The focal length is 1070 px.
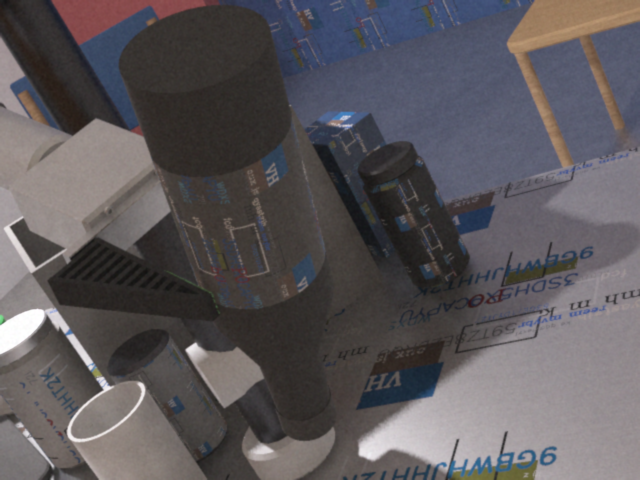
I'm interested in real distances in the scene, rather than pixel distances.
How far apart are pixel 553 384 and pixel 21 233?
0.620 meters

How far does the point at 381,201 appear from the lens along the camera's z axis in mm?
1045

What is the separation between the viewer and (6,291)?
414.3 cm

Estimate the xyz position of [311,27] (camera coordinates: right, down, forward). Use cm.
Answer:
(-3.7, -92.6, 467.4)

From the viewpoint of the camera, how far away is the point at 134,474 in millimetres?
922

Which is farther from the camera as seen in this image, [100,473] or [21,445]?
[21,445]

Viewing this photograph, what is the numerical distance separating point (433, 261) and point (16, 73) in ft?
11.804

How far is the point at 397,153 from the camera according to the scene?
1.044 meters

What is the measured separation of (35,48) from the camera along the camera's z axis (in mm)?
769

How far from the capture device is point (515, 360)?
3.018ft

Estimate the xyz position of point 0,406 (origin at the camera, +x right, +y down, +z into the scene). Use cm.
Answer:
(-38.7, 20.2, 130.0)

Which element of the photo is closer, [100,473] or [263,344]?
[263,344]

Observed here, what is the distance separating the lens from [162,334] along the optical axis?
99.6 cm

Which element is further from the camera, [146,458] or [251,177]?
[146,458]

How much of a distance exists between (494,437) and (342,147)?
409 millimetres

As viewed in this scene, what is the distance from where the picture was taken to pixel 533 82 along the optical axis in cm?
249.2

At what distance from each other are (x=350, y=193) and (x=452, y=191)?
1925 mm
